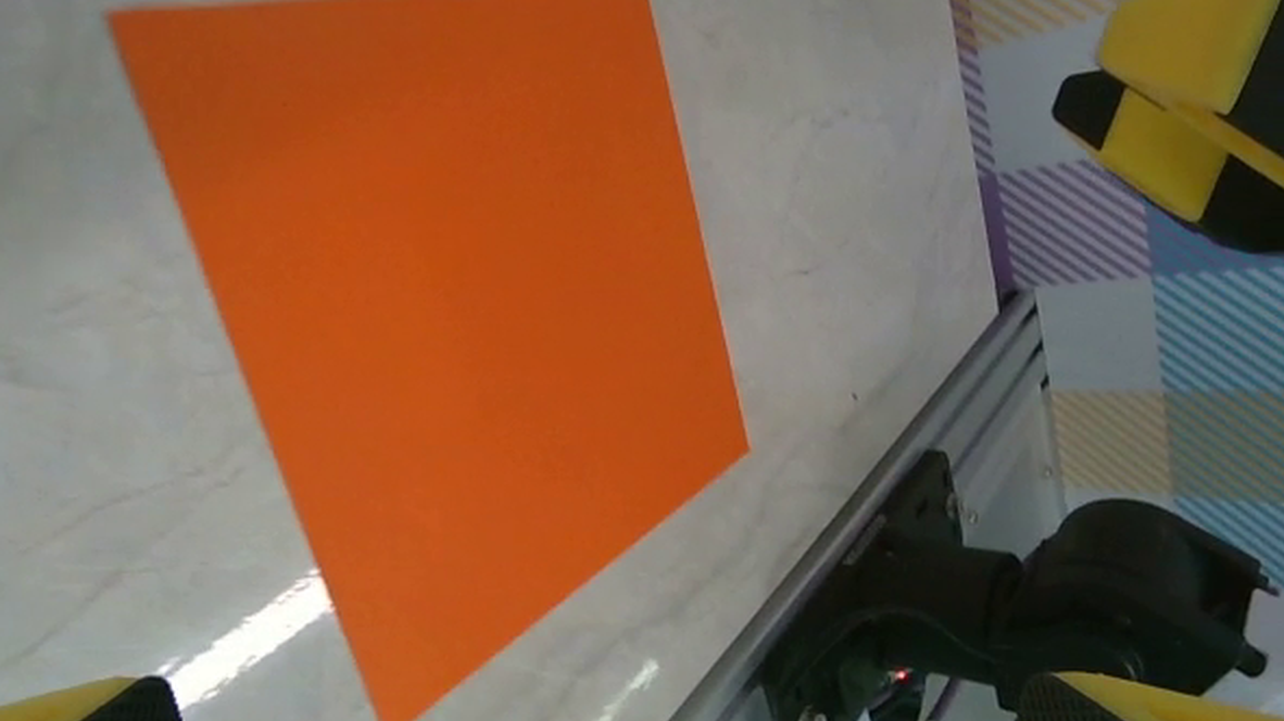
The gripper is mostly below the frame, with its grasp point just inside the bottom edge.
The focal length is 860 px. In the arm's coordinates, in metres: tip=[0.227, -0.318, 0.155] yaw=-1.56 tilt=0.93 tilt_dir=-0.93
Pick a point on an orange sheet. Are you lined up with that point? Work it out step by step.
Orange sheet: pixel (433, 192)
Spot straight below the gripper: (135, 577)
Error right in the picture ≈ 0.075 m
Error up in the picture ≈ 0.099 m
Picture right, in the arm's axes = (cos(yaw), sin(yaw)) = (cos(-1.56), sin(-1.56)) = (0.011, -1.000)
Picture up, in the arm's axes = (-sin(yaw), cos(yaw)) = (1.000, 0.011)
Move = error right · picture right + error up · picture up = 0.075 · (0.011, -1.000) + 0.099 · (1.000, 0.011) = (0.100, -0.074) m
Target = tip + move = (0.227, -0.318) + (0.100, -0.074) = (0.327, -0.392) m
Length of the move = √(0.100² + (-0.074)²) = 0.124 m
Lined up (within 0.02 m)? 0.124 ≥ 0.02, so no
